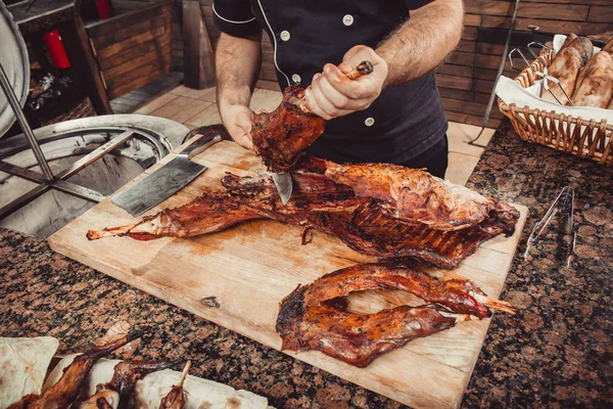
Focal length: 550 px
How wide must the gripper open to fit around the metal tongs seen at (553,211)? Answer in centimeters. Number only.
Answer:
7.0
How big is the grilled meat piece seen at (333,217) along its longest side? Answer in centimeters. Number only.
Answer:
79.6
Find which of the cleaver and the grilled meat piece seen at (333,217) lies farther from the camera.
Answer:
cleaver
How far off is the metal tongs seen at (553,211) from whoever took this picture? Answer in centimeters. Number only.
Answer:
103.8
